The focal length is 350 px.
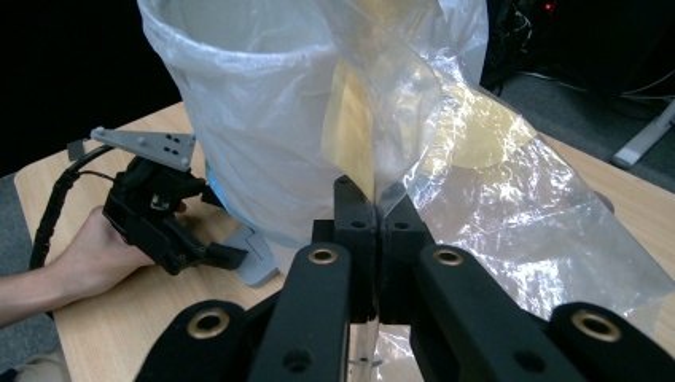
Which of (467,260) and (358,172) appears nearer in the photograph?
(467,260)

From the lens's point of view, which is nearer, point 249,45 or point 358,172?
point 358,172

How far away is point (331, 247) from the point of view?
0.077m

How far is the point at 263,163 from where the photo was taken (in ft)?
0.649

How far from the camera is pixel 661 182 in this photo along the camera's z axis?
4.114 ft

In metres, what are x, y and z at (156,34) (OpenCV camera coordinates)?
(-0.098, -0.085, 0.187)

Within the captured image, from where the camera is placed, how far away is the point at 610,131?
1.458 m

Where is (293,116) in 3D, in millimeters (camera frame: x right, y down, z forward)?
(-21, -36, 170)

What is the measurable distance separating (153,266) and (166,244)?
0.308 feet

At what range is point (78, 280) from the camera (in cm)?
30.2

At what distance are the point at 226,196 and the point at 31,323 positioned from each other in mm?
1113

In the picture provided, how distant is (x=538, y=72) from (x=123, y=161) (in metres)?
1.939

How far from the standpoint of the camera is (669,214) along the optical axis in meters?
0.387

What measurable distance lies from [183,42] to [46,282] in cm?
27.0

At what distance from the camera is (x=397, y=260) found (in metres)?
0.081

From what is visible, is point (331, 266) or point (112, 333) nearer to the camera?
point (331, 266)

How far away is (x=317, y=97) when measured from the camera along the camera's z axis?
17.0 centimetres
